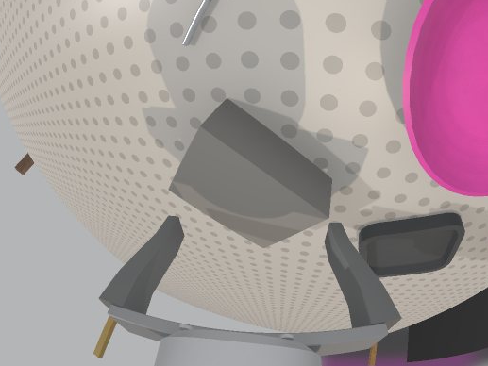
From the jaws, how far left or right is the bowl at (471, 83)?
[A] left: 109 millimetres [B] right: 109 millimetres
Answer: B
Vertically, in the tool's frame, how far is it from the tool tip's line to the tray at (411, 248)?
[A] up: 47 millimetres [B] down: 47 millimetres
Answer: B
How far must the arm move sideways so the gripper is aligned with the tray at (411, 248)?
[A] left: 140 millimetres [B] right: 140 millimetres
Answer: B
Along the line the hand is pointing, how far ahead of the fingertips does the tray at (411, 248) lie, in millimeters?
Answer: 16 millimetres.
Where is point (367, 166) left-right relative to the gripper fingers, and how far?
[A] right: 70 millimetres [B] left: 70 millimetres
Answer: A
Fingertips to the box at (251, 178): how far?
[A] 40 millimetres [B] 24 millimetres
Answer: A
